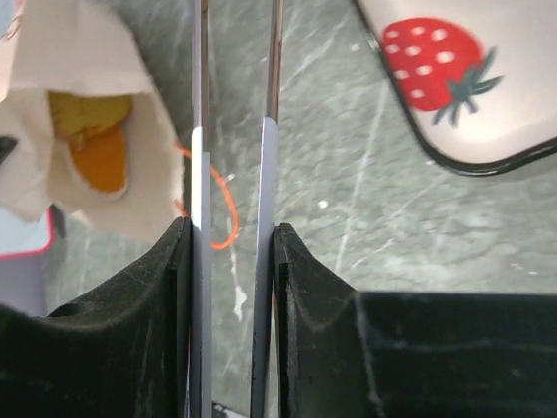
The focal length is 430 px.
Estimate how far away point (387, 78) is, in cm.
30.5
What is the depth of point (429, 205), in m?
0.311
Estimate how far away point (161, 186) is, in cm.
50.5
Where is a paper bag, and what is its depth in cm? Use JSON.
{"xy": [65, 56], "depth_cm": 38.9}
